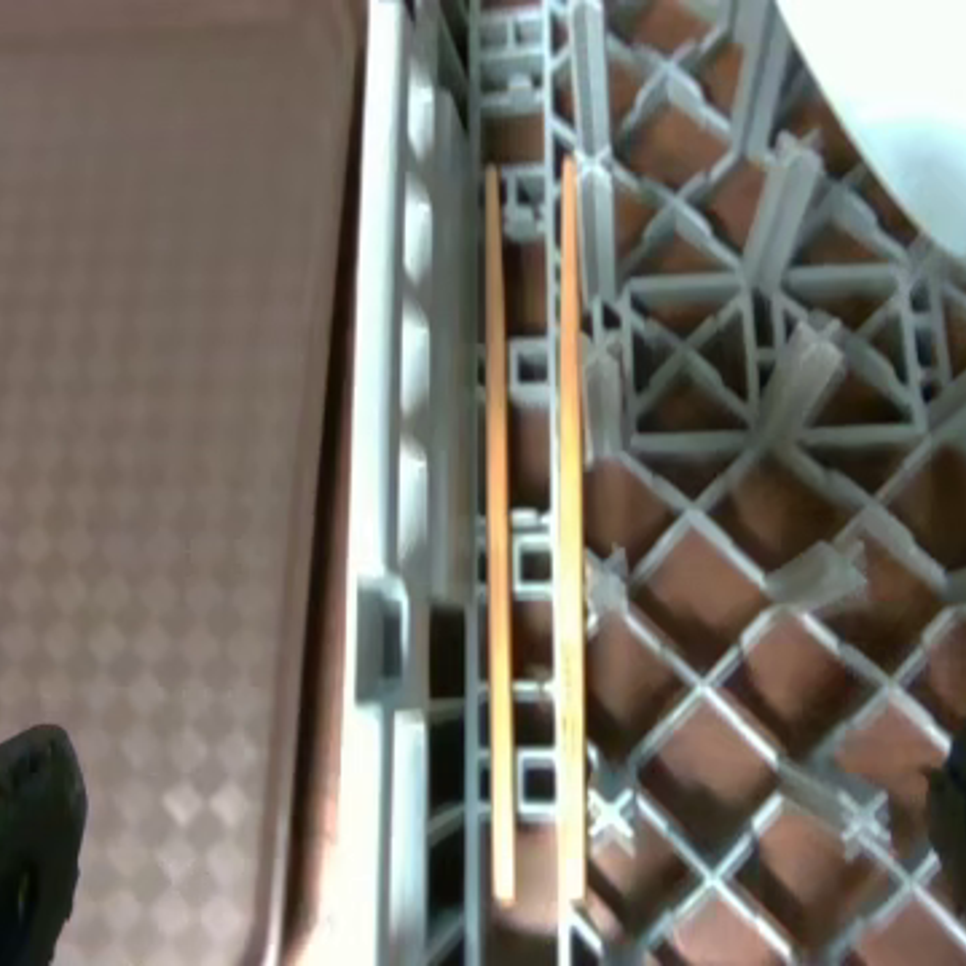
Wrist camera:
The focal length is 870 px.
Question: Please tell me the depth of the grey rack @ (x=798, y=669) as seen from the camera. Roughly is fine.
Answer: 11 inches

Question: Left/right offset of the grey rack @ (x=798, y=669) with respect to the end effector? Roughly is fine.
Answer: right by 4 inches

